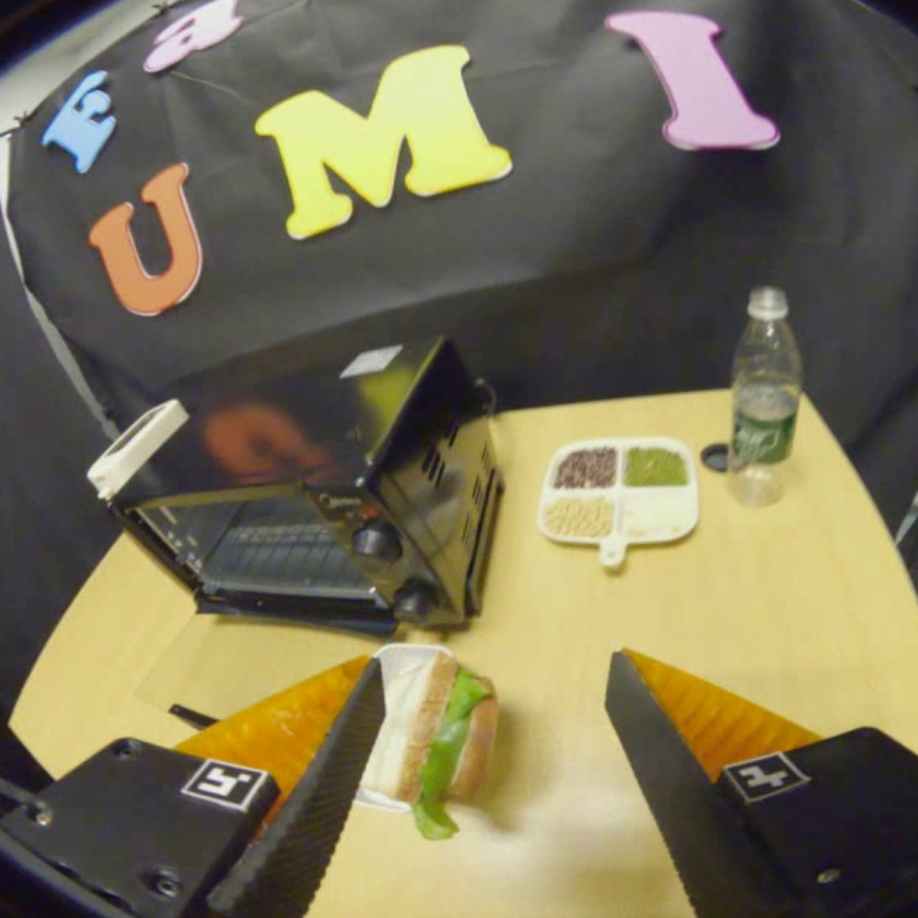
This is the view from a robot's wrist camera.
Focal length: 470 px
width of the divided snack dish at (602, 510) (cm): 16.1
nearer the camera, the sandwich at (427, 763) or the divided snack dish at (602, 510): sandwich
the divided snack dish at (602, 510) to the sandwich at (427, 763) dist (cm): 31.4
